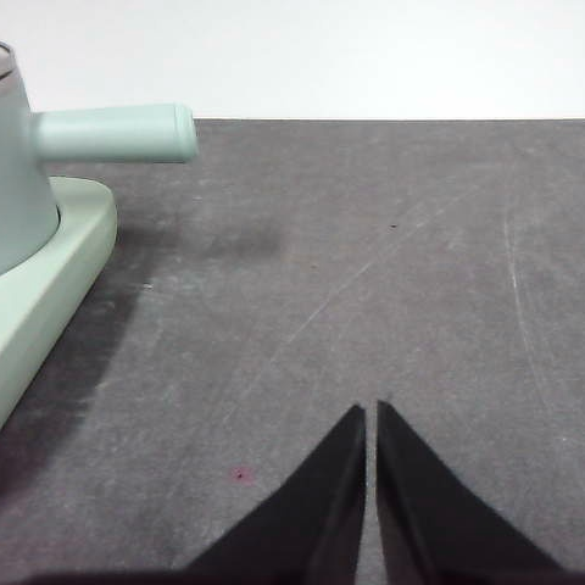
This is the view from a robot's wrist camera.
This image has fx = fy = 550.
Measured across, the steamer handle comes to 1.1 inches.
